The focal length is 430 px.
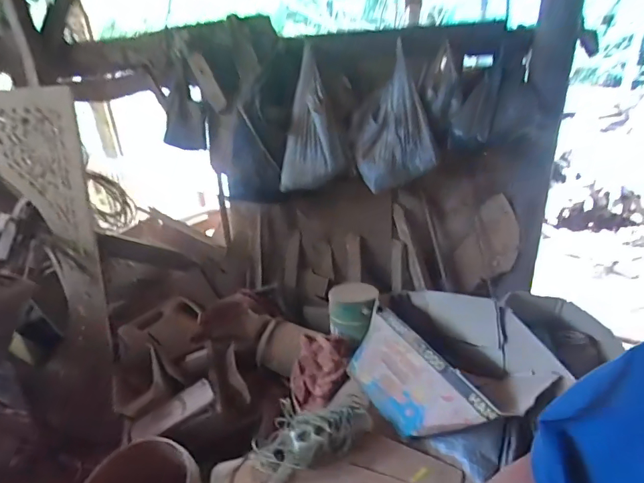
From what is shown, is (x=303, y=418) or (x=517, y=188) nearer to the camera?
(x=303, y=418)

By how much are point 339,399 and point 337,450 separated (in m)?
0.203

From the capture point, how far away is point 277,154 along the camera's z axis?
1.444 m

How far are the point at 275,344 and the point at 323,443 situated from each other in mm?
519

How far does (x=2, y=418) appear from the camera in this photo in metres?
0.811

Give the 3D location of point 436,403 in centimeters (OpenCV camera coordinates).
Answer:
(29.7, 42.0, 112.3)

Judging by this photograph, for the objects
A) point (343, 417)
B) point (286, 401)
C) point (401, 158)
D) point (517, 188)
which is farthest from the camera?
point (517, 188)

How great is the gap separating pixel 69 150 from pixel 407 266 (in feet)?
4.266

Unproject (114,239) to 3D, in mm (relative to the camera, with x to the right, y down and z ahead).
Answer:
(-859, -7, 1792)

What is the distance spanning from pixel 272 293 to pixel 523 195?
1.022 m

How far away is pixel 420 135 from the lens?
1434mm

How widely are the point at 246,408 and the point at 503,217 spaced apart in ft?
3.809

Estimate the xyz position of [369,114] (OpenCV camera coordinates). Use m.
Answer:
(0.148, -0.398, 1.359)

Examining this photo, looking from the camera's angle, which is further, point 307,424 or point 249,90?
point 249,90

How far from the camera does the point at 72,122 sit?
149.3 centimetres

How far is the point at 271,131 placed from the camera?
1.392 m

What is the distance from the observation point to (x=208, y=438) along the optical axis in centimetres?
137.8

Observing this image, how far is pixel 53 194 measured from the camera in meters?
1.467

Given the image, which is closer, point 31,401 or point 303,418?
point 303,418

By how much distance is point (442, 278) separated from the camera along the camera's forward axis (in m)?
1.850

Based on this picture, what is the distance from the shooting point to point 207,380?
142.9 centimetres

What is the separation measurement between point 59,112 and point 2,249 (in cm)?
49.7

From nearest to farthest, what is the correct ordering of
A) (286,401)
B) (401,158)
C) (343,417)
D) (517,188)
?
(343,417), (286,401), (401,158), (517,188)
